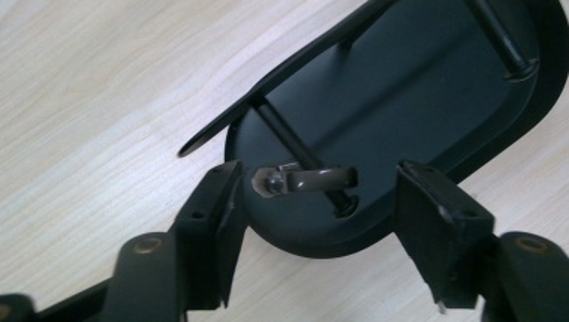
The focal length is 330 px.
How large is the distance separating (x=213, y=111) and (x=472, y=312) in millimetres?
285

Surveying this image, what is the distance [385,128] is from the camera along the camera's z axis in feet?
0.89

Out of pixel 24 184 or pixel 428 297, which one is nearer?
pixel 24 184

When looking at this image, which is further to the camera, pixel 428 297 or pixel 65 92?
pixel 428 297

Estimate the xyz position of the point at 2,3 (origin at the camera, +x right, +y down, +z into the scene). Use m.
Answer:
(-0.214, -0.119, 0.251)

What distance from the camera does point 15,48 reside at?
0.25 m

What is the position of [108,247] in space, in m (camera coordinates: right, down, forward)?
(-0.142, 0.070, 0.263)

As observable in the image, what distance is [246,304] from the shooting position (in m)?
0.27

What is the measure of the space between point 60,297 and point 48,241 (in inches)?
1.82

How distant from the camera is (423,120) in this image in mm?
272

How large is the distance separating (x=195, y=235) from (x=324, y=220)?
0.693 ft

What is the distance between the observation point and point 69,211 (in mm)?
260

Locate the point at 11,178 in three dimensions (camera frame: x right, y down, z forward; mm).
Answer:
(-214, 14, 256)

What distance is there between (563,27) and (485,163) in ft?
0.39

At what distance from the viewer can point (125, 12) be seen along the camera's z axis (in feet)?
0.84

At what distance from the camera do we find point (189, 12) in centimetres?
25.9

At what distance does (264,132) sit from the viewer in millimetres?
263

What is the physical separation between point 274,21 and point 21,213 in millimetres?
252

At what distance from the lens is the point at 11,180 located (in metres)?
0.26

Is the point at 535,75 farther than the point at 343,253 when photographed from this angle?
Yes
